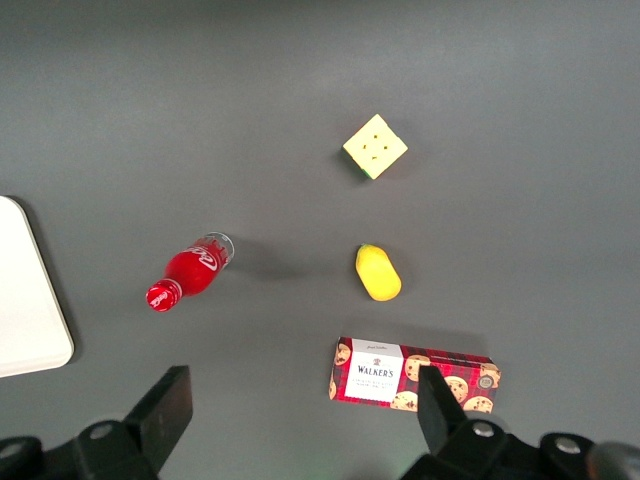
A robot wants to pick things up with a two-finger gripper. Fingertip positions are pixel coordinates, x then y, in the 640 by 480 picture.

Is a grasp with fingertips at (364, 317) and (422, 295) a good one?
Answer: No

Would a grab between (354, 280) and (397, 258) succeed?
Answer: Yes

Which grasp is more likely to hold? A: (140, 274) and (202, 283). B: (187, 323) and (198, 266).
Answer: A

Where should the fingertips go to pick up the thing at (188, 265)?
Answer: [[160, 268], [174, 311]]

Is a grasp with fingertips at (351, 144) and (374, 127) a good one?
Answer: No

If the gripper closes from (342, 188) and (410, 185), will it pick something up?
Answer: No

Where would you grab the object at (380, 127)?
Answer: [[349, 168], [395, 126]]

